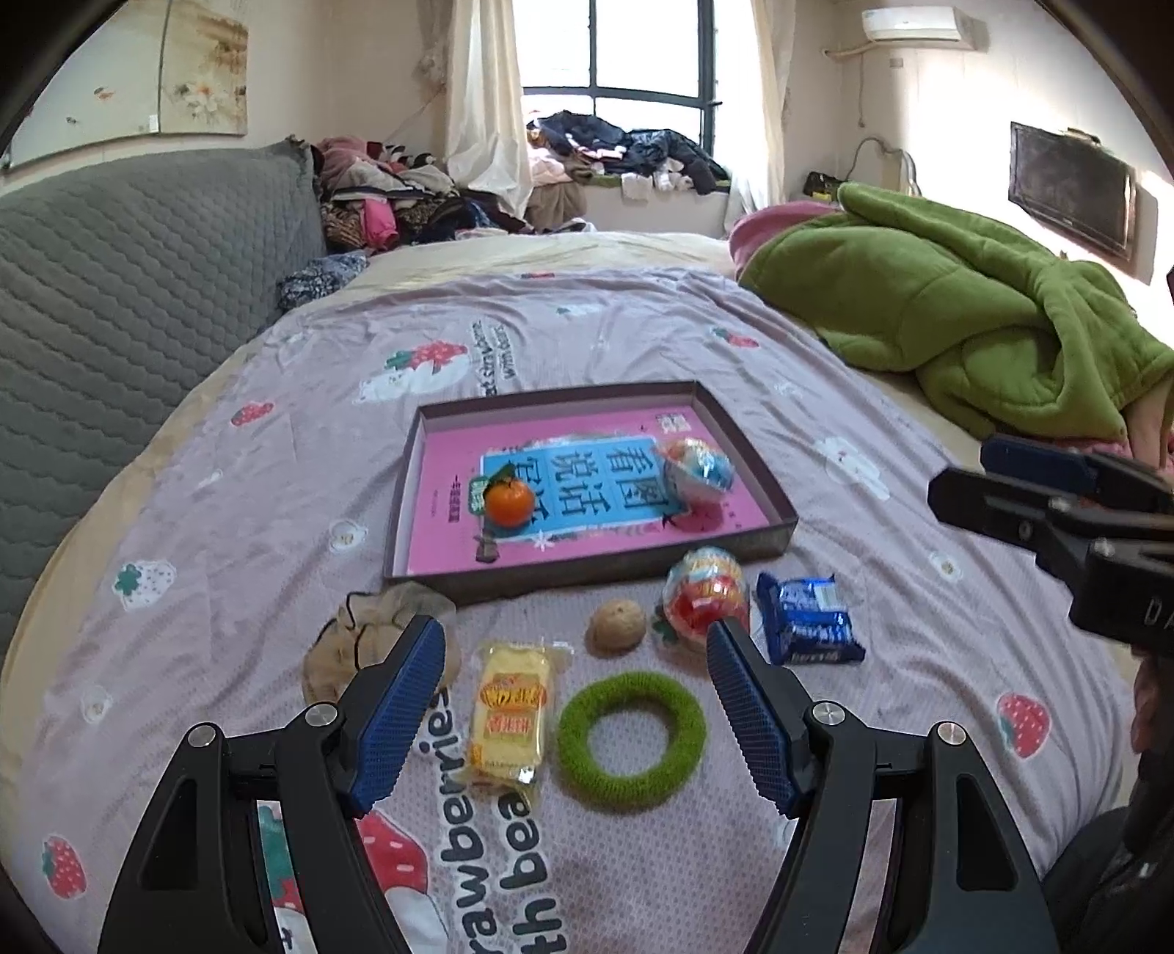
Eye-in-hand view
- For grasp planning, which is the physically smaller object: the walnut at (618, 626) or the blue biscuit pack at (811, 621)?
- The walnut.
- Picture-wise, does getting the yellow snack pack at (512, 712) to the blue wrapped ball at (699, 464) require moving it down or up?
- Up.
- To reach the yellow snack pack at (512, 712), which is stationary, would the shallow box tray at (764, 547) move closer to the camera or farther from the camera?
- Closer.
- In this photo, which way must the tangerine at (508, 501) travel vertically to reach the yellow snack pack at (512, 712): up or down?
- Down.
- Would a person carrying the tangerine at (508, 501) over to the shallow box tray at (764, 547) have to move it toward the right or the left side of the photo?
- Right.
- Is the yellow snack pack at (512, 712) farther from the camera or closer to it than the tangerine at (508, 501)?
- Closer.
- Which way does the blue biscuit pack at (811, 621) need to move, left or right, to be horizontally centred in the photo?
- Left.
